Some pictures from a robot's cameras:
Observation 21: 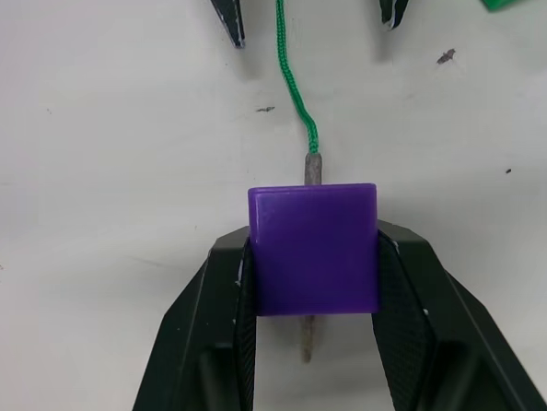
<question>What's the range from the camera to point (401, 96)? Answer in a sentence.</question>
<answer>In this image, the depth of point (401, 96) is roughly 11.5 centimeters.</answer>
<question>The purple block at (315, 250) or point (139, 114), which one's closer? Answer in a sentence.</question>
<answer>Of point (139, 114) and the purple block at (315, 250), nearest the camera position is the purple block at (315, 250).</answer>
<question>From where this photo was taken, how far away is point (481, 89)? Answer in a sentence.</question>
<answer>Point (481, 89) appears at a camera distance of 11.6 centimeters.</answer>
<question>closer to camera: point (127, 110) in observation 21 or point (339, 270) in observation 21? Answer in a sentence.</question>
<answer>For point (127, 110) in observation 21 versus point (339, 270) in observation 21, closer to the camera is point (339, 270) in observation 21.</answer>
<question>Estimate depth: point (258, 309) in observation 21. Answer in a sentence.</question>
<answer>Point (258, 309) in observation 21 lies at roughly 8.0 centimeters from the camera.</answer>
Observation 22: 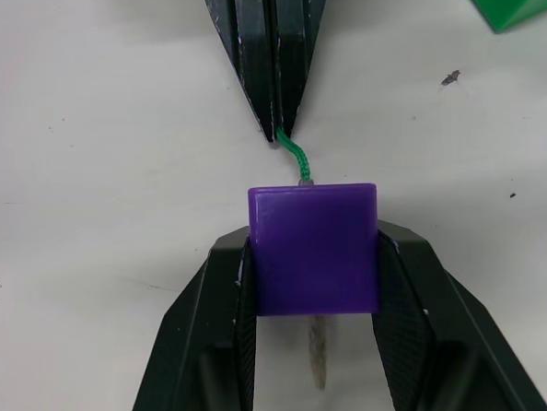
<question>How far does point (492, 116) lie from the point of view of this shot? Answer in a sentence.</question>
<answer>The camera's distance to point (492, 116) comes out to 11.5 centimeters.</answer>
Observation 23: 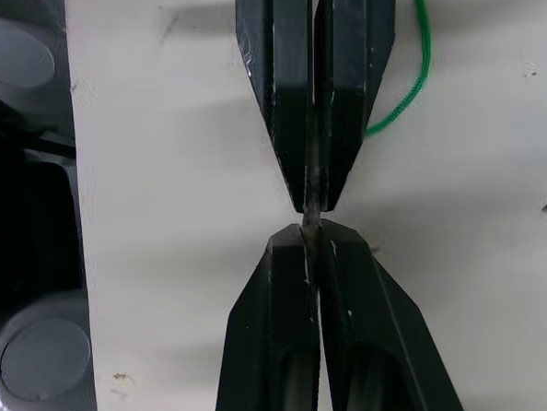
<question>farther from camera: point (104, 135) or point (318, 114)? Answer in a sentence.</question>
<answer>As for point (104, 135) and point (318, 114), the farther away is point (104, 135).</answer>
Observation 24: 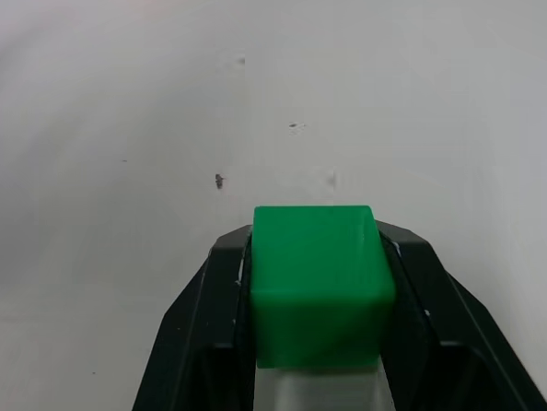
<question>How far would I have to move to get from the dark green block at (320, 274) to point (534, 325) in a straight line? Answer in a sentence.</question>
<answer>The real-world distance between the dark green block at (320, 274) and point (534, 325) is approximately 6.2 centimeters.</answer>
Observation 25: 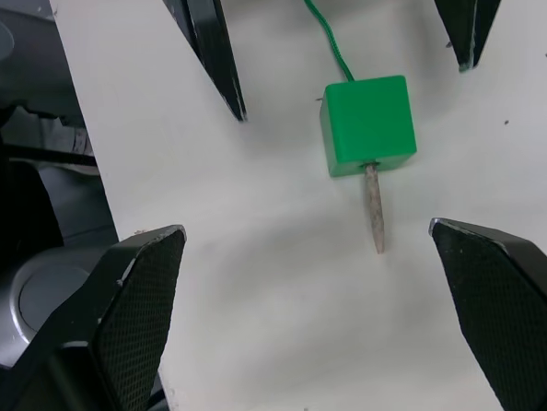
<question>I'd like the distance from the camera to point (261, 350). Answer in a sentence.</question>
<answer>Point (261, 350) is at a depth of 14.2 centimeters.</answer>
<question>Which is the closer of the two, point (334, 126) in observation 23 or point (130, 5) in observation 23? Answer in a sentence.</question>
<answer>From the camera's viewpoint, the closer of point (334, 126) in observation 23 and point (130, 5) in observation 23 is point (334, 126) in observation 23.</answer>
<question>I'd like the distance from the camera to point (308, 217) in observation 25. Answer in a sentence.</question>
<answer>The distance between the lens and point (308, 217) in observation 25 is 14.9 centimeters.</answer>
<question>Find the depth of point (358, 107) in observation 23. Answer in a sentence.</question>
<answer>By my estimate, point (358, 107) in observation 23 is 7.4 centimeters from the camera.</answer>
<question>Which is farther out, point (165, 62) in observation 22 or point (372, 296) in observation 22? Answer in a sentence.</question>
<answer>Between point (165, 62) in observation 22 and point (372, 296) in observation 22, the one lying at greater depth is point (165, 62) in observation 22.</answer>
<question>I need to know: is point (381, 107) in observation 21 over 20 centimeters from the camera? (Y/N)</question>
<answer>N</answer>
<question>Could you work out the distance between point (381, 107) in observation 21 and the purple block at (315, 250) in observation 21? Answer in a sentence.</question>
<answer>Between point (381, 107) in observation 21 and the purple block at (315, 250) in observation 21, the distance is 6.0 centimeters.</answer>
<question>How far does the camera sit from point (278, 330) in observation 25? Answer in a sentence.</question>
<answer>The camera sees point (278, 330) in observation 25 at a depth of 14.3 centimeters.</answer>
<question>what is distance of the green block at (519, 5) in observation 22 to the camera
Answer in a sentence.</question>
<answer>Seen from the camera, the green block at (519, 5) in observation 22 lies at a depth of 10.8 centimeters.</answer>
